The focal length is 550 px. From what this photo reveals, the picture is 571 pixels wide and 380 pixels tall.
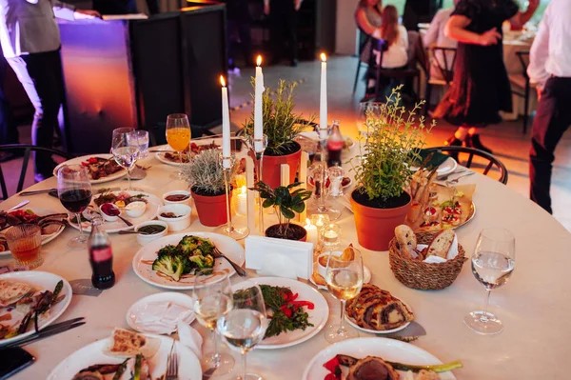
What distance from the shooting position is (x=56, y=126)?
4.83 m

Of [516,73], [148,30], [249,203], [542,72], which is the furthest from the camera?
[516,73]

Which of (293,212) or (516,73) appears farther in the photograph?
(516,73)

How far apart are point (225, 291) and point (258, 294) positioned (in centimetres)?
7

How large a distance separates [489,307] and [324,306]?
0.42 meters

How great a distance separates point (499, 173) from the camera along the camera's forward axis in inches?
173

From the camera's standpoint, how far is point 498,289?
148 centimetres

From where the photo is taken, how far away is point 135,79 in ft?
13.9

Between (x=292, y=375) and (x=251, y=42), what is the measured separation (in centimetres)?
800

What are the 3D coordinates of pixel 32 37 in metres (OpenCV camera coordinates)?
(-1.64, -0.99, 3.56)

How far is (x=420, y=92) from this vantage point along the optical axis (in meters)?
6.21

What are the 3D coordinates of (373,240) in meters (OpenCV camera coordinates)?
(0.26, 0.15, 1.64)

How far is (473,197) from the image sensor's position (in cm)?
202

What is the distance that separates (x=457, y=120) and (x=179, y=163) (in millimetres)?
2872

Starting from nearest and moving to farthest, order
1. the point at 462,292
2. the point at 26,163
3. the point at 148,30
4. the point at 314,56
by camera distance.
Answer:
the point at 462,292
the point at 26,163
the point at 148,30
the point at 314,56

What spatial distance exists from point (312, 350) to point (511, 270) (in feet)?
1.69

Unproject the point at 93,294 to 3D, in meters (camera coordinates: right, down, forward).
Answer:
(-0.50, 0.28, 1.44)

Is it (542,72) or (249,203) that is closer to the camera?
(249,203)

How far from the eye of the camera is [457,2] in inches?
166

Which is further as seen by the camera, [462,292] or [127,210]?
[127,210]

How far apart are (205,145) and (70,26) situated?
88.2 inches

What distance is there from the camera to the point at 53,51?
3.75 metres

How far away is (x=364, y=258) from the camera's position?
161 cm
